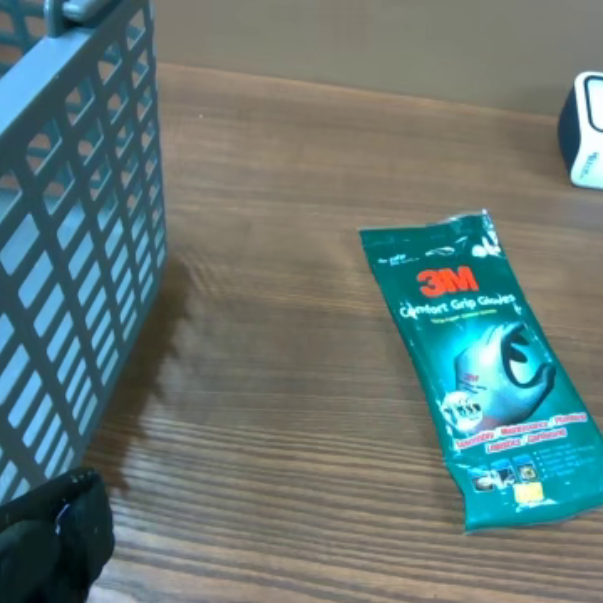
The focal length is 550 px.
the teal pack @ (526, 453) offset from gripper (L/R): 4 in to the right
